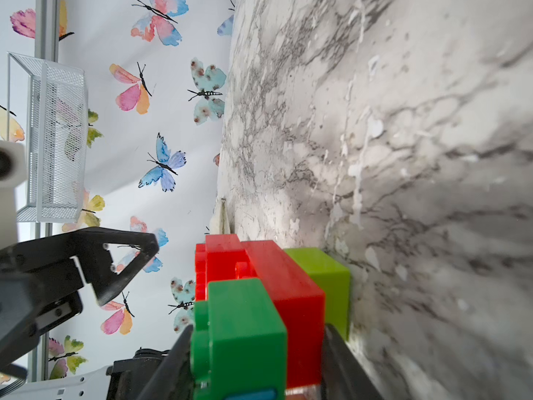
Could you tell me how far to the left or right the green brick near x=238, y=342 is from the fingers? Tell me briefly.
Roughly 0.4 centimetres left.

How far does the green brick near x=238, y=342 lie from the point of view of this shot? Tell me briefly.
The depth is 6.1 centimetres.

